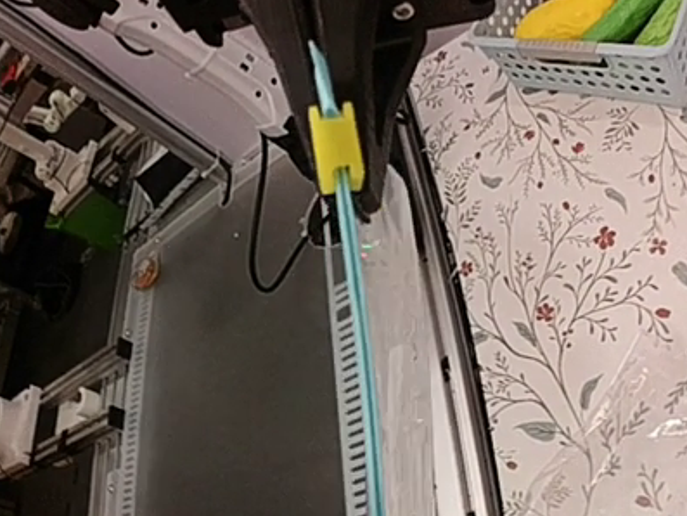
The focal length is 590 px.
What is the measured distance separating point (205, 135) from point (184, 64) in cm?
36.0

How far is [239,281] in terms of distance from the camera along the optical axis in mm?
727

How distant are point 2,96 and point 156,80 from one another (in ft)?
1.010

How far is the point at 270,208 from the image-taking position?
2.477 ft

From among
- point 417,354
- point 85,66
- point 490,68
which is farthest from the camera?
point 85,66

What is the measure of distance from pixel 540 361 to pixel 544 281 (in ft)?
0.221

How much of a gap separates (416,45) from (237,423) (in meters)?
0.524

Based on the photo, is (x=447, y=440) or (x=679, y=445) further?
(x=447, y=440)

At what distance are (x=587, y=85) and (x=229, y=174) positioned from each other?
0.542 m

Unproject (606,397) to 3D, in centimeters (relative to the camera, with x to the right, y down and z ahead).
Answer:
(18.7, 9.6, 38.2)

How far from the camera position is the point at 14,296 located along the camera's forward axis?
3223mm

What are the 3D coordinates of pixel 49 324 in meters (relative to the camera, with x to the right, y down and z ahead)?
(-1.681, 0.372, 3.075)

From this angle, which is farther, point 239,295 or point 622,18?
point 239,295

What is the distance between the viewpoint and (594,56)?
426mm

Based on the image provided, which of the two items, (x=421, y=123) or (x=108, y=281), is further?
(x=108, y=281)

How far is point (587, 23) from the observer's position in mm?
485

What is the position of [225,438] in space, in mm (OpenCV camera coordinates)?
(-126, 195, 608)

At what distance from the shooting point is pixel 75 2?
15.88 inches

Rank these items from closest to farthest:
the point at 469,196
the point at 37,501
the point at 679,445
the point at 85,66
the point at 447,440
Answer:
1. the point at 679,445
2. the point at 447,440
3. the point at 469,196
4. the point at 85,66
5. the point at 37,501

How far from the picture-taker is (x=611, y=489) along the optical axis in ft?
1.141

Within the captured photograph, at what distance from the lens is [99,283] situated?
9.269ft

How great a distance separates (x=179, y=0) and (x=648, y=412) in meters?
0.369

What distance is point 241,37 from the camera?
473mm
